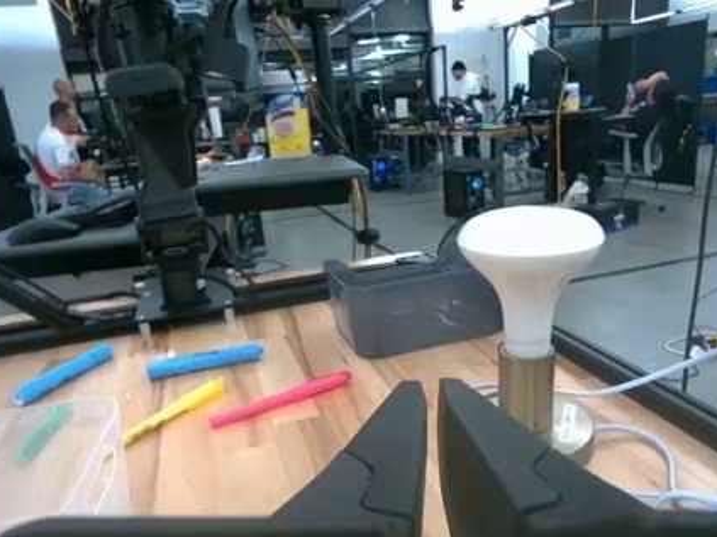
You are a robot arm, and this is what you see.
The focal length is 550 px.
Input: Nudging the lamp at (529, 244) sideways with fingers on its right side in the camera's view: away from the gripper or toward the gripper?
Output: toward the gripper
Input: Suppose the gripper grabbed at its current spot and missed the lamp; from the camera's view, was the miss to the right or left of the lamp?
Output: left
